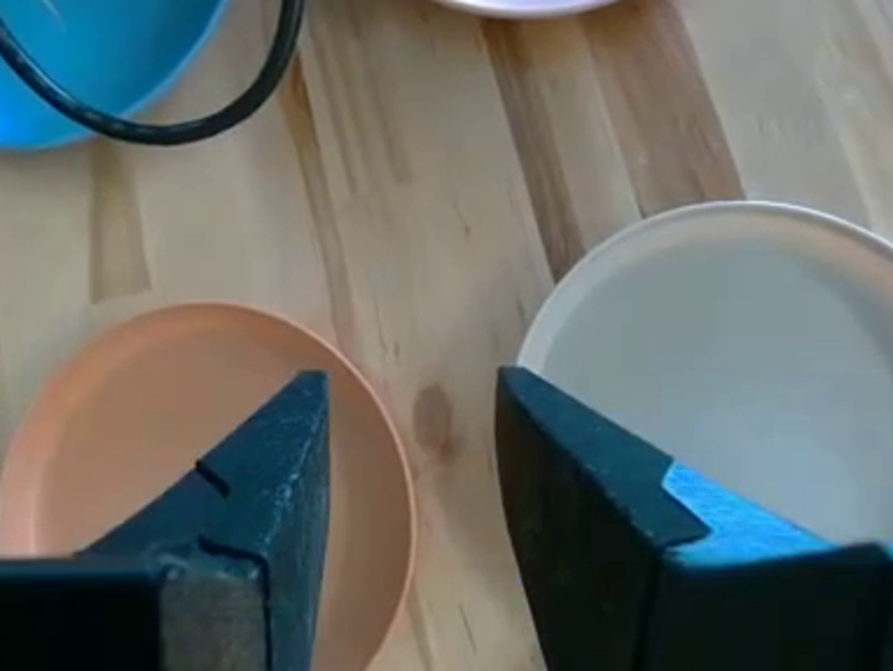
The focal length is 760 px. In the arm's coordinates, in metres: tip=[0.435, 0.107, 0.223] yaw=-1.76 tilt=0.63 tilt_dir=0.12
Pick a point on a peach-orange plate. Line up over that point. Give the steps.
Peach-orange plate: at (167, 384)
Where the gripper would land: (482, 436)
Gap right in the picture ≈ -0.143 m
Gap up in the picture ≈ 0.024 m
Picture right, in the arm's axes = (cos(yaw), sin(yaw)) = (cos(-1.76), sin(-1.76)) = (-0.188, -0.982)
Picture up, in the arm's axes = (-sin(yaw), cos(yaw)) = (0.982, -0.188)
Move = gap right × picture right + gap up × picture up = -0.143 × (-0.188, -0.982) + 0.024 × (0.982, -0.188) = (0.050, 0.136) m
New position = tip + move = (0.435, 0.107) + (0.050, 0.136) = (0.485, 0.243) m
Length of the move = √(0.050² + 0.136²) = 0.145 m
Lined up already (within 0.02 m)? 0.145 ≥ 0.02, so no
